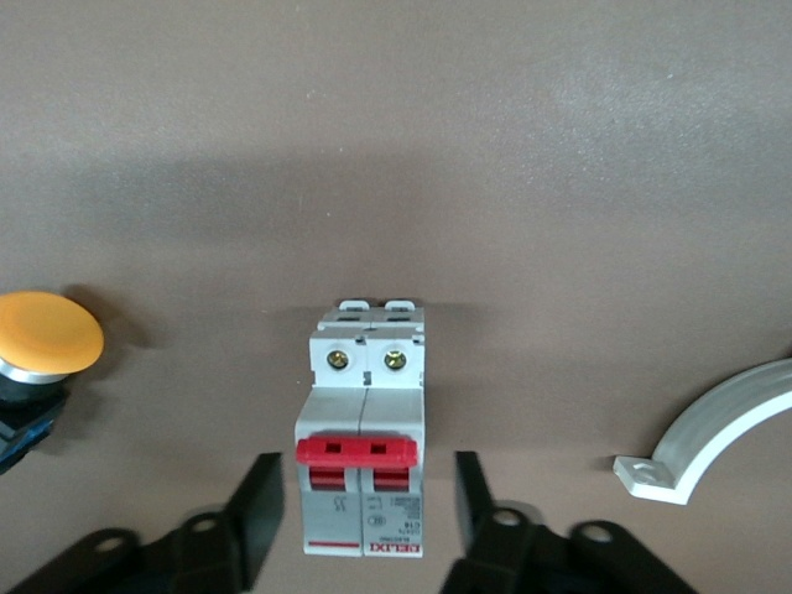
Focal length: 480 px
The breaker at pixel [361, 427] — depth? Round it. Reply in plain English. I'd estimate 0.13 m.
